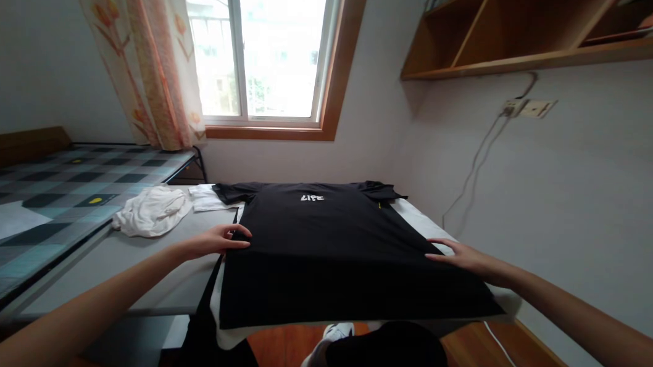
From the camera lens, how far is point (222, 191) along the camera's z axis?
0.587 meters

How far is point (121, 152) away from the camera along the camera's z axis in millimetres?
954

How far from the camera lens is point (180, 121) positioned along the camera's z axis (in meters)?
0.975

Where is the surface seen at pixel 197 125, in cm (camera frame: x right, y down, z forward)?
(-81.8, -49.8, 109.9)

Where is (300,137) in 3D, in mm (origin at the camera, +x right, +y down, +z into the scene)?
(-181, -418, 1321)

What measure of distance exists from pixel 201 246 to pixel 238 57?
4.346 ft

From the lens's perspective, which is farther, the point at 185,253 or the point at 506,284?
the point at 506,284

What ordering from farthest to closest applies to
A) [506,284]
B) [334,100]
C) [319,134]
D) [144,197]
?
[319,134] → [334,100] → [144,197] → [506,284]

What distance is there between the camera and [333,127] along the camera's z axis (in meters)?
1.313

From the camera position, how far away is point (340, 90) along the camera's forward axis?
118.3cm

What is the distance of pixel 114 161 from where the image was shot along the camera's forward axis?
0.840m

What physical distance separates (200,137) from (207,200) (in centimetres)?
90.6

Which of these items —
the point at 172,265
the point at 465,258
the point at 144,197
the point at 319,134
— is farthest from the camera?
the point at 319,134

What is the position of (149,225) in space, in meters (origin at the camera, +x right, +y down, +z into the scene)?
(-0.418, 0.134, 0.392)

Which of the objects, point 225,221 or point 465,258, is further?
point 225,221

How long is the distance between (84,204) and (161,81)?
83.9 cm

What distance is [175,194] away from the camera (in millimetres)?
517

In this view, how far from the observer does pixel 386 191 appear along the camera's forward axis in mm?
733

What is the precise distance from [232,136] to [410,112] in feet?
3.874

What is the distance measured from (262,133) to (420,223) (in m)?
1.106

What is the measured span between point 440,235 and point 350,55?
1.198 meters

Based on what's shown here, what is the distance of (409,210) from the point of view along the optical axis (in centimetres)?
63.9

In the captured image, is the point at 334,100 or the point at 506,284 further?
the point at 334,100
